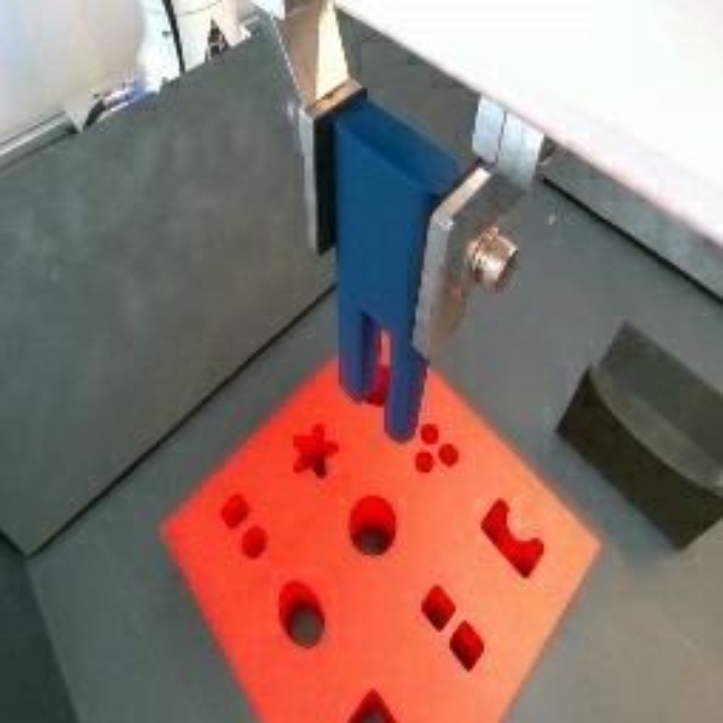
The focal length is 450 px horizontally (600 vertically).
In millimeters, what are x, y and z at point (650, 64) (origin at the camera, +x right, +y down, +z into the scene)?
(41, -32, 63)

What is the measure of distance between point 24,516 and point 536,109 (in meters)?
0.441

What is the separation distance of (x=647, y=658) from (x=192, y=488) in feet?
1.245

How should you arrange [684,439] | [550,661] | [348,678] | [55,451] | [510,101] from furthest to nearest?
[684,439], [55,451], [550,661], [348,678], [510,101]

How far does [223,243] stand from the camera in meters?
0.435

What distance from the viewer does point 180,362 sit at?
1.375 ft

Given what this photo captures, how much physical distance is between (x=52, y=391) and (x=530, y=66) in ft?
1.370

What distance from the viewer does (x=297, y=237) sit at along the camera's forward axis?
47.3 centimetres

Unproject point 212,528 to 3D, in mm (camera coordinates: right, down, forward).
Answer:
(-112, 94, 330)

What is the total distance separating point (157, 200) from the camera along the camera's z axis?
1.322 ft

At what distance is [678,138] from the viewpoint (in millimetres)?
63

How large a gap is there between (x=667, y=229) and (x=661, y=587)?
1.026ft

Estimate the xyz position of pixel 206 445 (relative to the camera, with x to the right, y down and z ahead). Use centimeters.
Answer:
(-14.6, 5.9, 41.6)

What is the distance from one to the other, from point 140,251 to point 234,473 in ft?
0.589

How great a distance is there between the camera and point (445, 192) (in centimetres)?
11.7

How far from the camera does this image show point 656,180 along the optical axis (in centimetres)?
6.6

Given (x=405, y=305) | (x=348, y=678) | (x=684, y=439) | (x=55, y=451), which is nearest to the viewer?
(x=405, y=305)

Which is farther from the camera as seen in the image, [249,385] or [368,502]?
[249,385]

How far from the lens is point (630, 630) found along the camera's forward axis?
34.0cm

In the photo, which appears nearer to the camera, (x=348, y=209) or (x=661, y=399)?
(x=348, y=209)

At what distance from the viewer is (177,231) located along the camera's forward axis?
0.413 metres

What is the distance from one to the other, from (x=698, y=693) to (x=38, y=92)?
40.16 inches
